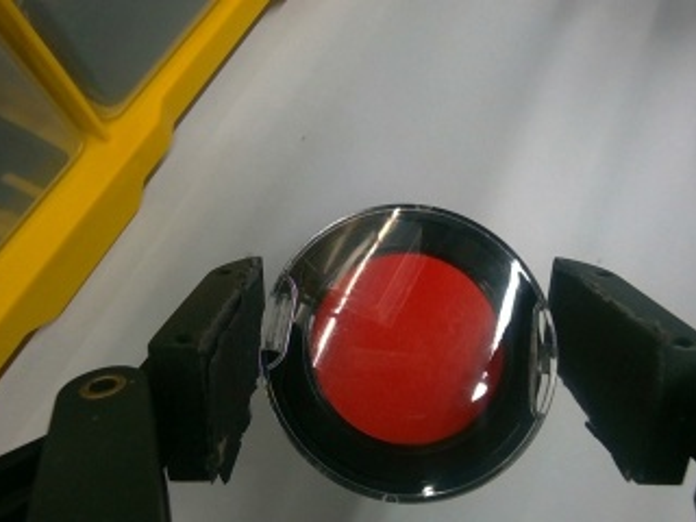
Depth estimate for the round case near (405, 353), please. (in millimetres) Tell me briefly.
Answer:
The range from the camera to the round case near (405, 353) is 82 millimetres.
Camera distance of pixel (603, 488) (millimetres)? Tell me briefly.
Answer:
Pixel (603, 488) has a depth from the camera of 152 millimetres.
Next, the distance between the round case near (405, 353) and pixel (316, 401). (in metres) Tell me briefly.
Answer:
The estimated distance from pixel (316, 401) to the round case near (405, 353) is 0.017 metres.
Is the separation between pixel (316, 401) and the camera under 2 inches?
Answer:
nope
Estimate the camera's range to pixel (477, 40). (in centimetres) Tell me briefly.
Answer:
The camera is separated from pixel (477, 40) by 22.3 centimetres.
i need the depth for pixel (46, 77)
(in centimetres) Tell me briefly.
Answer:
In camera coordinates, pixel (46, 77) has a depth of 13.4 centimetres.
